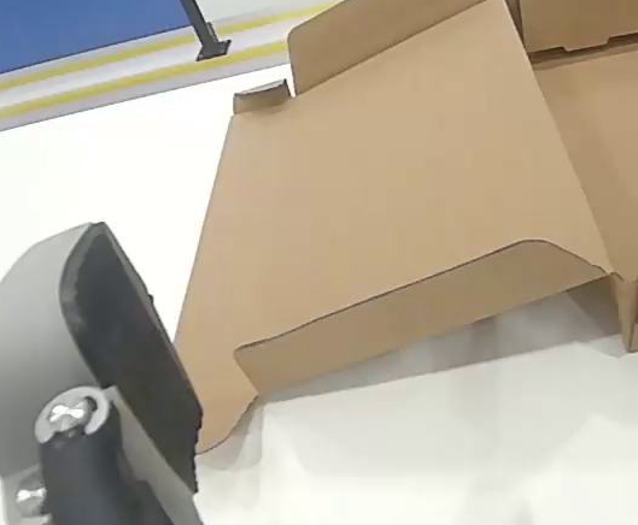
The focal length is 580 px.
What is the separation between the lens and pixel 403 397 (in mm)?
322

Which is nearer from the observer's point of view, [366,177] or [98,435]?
[98,435]

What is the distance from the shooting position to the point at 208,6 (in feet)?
8.10

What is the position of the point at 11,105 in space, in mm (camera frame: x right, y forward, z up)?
(-1350, 2696, 695)

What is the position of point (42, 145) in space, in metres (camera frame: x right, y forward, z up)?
(-0.284, 0.634, 0.122)

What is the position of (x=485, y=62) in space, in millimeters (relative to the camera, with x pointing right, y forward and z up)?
(120, 403, 147)

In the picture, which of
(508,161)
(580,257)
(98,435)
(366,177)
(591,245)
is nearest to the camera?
(98,435)

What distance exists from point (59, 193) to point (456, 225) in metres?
0.40

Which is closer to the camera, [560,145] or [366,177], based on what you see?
[560,145]

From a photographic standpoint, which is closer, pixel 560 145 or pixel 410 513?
pixel 410 513

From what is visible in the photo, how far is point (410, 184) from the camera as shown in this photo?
369 millimetres

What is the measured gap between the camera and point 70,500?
0.268 ft

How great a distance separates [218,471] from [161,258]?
0.613ft

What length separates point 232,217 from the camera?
0.45 metres

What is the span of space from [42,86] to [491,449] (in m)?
2.92

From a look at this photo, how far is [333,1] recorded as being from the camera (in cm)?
241.8

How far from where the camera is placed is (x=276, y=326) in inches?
14.10

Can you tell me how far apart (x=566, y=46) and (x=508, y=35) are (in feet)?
0.30

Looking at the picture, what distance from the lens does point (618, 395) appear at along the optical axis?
0.28 metres

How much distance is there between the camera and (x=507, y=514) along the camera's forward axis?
0.27 metres

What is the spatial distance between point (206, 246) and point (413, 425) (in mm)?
214

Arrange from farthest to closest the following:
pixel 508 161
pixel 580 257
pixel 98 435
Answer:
pixel 508 161, pixel 580 257, pixel 98 435

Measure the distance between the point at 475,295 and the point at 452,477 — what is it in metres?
0.10
